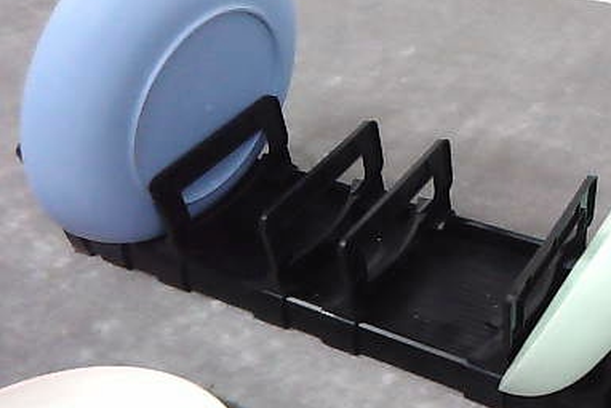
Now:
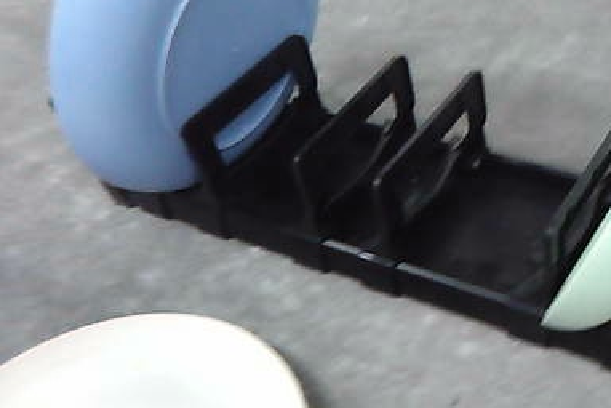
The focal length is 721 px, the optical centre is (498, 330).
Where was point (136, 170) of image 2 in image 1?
[99, 220]
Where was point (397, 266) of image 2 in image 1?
[359, 325]
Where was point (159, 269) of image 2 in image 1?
[116, 320]
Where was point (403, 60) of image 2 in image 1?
[374, 124]
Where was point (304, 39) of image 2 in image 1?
[277, 99]
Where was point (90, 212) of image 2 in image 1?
[49, 259]
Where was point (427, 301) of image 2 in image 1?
[387, 361]
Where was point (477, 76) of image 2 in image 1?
[445, 143]
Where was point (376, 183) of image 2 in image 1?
[342, 243]
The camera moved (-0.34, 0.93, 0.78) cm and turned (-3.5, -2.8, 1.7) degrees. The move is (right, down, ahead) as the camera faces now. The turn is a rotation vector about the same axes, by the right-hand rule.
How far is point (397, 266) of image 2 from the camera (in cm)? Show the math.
Same point in image 1: (359, 325)
Lens distortion: small
Without the rotation = (359, 325) rotated by (3.5, 2.8, -1.7) degrees = (394, 285)
Parallax in y = 285 - 266 = 19 px
Pixels from centre = 285 - 330 = -45 px
Depth = (focal length × move down - pixels from centre × move ahead) / parallax = (721 × 0.93 - (-45) × 0.78) / 19 = (670.53 - (-35.1)) / 19 = 705.63 / 19 = 37.1 cm
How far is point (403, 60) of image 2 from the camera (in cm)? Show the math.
Same point in image 1: (374, 124)
Lens distortion: small
Without the rotation = (374, 124) rotated by (3.5, 2.8, -1.7) degrees = (401, 81)
Parallax in y = 81 - 60 = 21 px
Pixels from centre = 81 - 330 = -249 px
Depth = (focal length × move down - pixels from centre × move ahead) / parallax = (721 × 0.93 - (-249) × 0.78) / 21 = (670.53 - (-194.22)) / 21 = 864.75 / 21 = 41.2 cm
